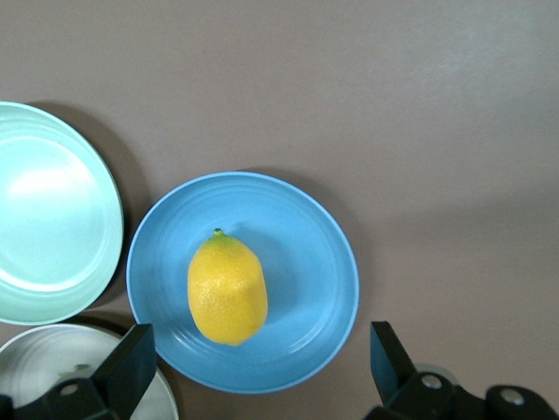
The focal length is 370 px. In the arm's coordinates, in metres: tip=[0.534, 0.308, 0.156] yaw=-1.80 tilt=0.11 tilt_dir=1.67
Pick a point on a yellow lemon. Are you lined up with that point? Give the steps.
Yellow lemon: at (227, 290)
Spot straight below the gripper: (292, 238)
Error right in the picture ≈ -0.043 m
Error up in the picture ≈ -0.026 m
Picture right, in the arm's axes = (cos(yaw), sin(yaw)) = (cos(-1.80), sin(-1.80)) = (-0.227, -0.974)
Picture up, in the arm's axes = (-sin(yaw), cos(yaw)) = (0.974, -0.227)
Move = error right · picture right + error up · picture up = -0.043 · (-0.227, -0.974) + (-0.026) · (0.974, -0.227) = (-0.016, 0.048) m
Target = tip + move = (0.534, 0.308) + (-0.016, 0.048) = (0.518, 0.356) m
Length of the move = √((-0.016)² + 0.048²) = 0.051 m
Lined up (within 0.02 m)? 0.051 ≥ 0.02, so no
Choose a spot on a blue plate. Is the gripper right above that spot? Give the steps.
Blue plate: at (304, 249)
Spot straight below the gripper: (292, 238)
Error right in the picture ≈ 0.011 m
Error up in the picture ≈ -0.010 m
Picture right, in the arm's axes = (cos(yaw), sin(yaw)) = (cos(-1.80), sin(-1.80)) = (-0.227, -0.974)
Picture up, in the arm's axes = (-sin(yaw), cos(yaw)) = (0.974, -0.227)
Move = error right · picture right + error up · picture up = 0.011 · (-0.227, -0.974) + (-0.010) · (0.974, -0.227) = (-0.012, -0.008) m
Target = tip + move = (0.534, 0.308) + (-0.012, -0.008) = (0.522, 0.300) m
Length of the move = √((-0.012)² + (-0.008)²) = 0.014 m
Lined up (within 0.02 m)? 0.014 < 0.02, so yes
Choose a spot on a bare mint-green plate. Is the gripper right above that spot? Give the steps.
Bare mint-green plate: at (39, 211)
Spot straight below the gripper: (292, 238)
Error right in the picture ≈ -0.224 m
Error up in the picture ≈ 0.021 m
Picture right, in the arm's axes = (cos(yaw), sin(yaw)) = (cos(-1.80), sin(-1.80)) = (-0.227, -0.974)
Picture up, in the arm's axes = (-sin(yaw), cos(yaw)) = (0.974, -0.227)
Move = error right · picture right + error up · picture up = -0.224 · (-0.227, -0.974) + 0.021 · (0.974, -0.227) = (0.071, 0.213) m
Target = tip + move = (0.534, 0.308) + (0.071, 0.213) = (0.605, 0.521) m
Length of the move = √(0.071² + 0.213²) = 0.225 m
Lined up (within 0.02 m)? 0.225 ≥ 0.02, so no
